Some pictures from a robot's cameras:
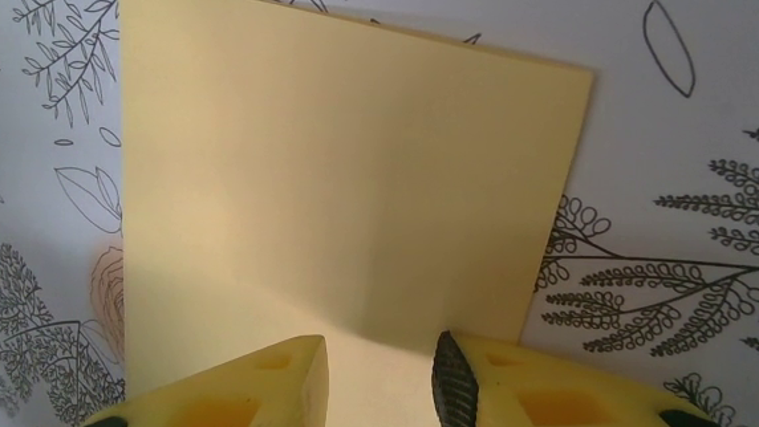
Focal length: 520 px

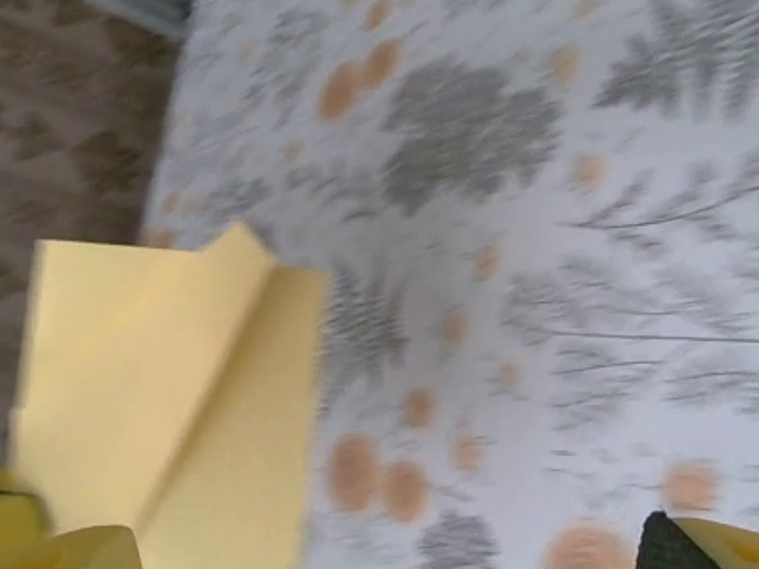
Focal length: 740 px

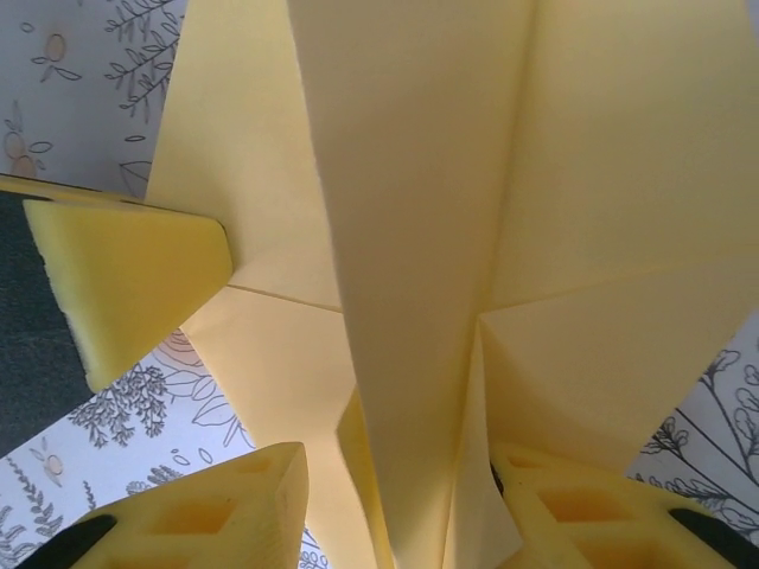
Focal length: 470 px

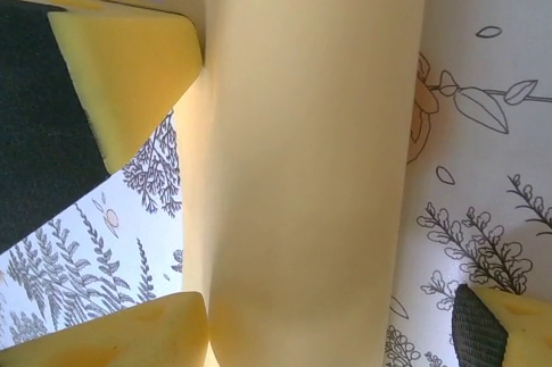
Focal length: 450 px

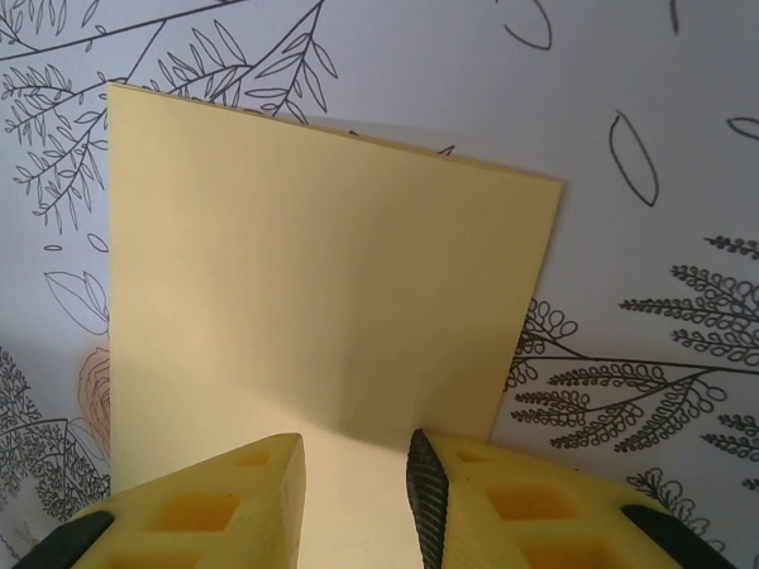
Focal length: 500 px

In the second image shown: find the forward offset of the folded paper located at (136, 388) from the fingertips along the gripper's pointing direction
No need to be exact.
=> Approximately 5 inches.
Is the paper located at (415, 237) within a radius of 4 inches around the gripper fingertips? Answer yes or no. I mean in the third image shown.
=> yes
